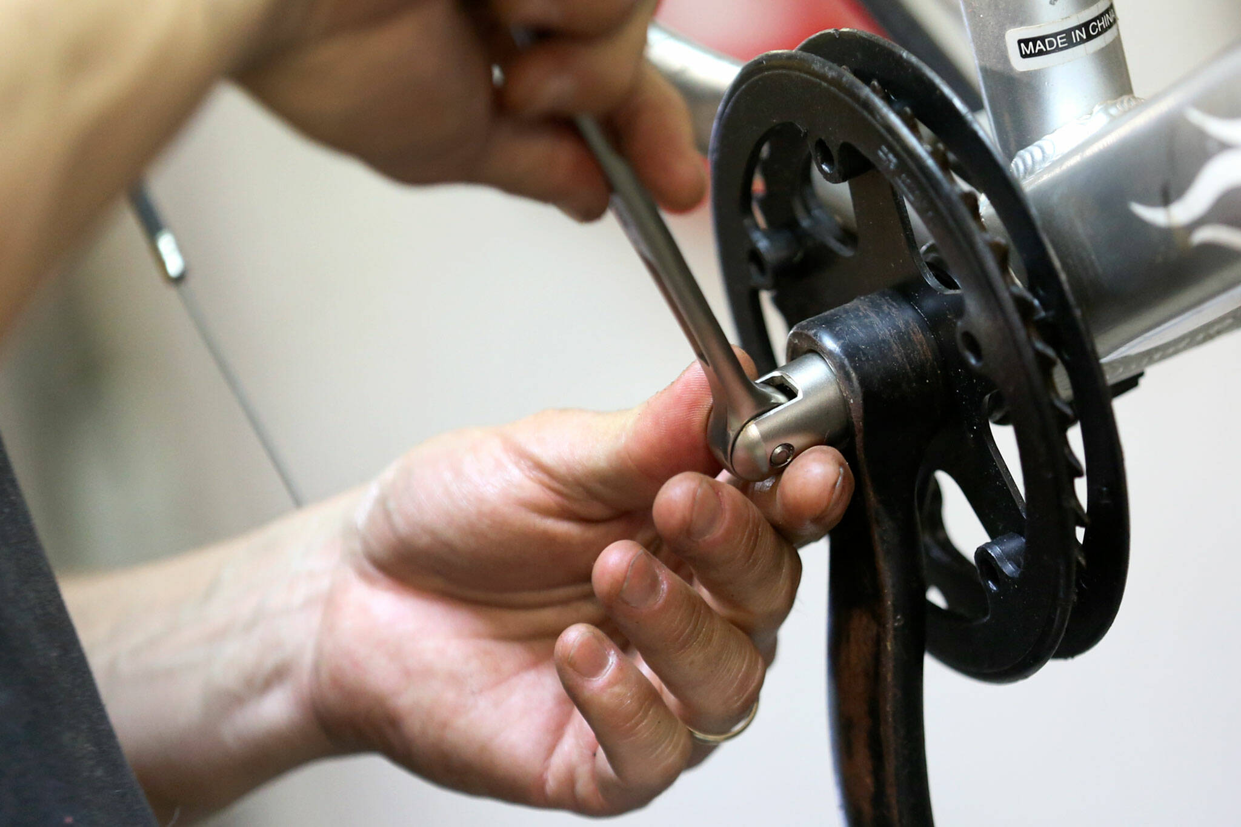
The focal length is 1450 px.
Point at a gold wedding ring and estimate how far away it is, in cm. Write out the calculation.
Position in the image: (728, 734)
Edges: (694, 741), (757, 713)
Span in pixels = sqrt((757 - 694)^2 + (741 - 713)^2) = 69 px
Actual span: about 2.1 cm
Depth = focal length * actual span / span in pixels = 1450 * 2.1 / 69 = 44.1 cm
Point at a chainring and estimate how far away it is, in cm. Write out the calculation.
Position in the image: (964, 314)
Edges: (795, 51), (1094, 641)
Span in pixels = sqrt((1094 - 795)^2 + (641 - 51)^2) = 661 px
Actual span: about 15.3 cm
Depth = focal length * actual span / span in pixels = 1450 * 15.3 / 661 = 33.6 cm
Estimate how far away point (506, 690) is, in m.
0.482
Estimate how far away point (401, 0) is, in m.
0.404
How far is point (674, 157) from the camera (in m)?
0.454
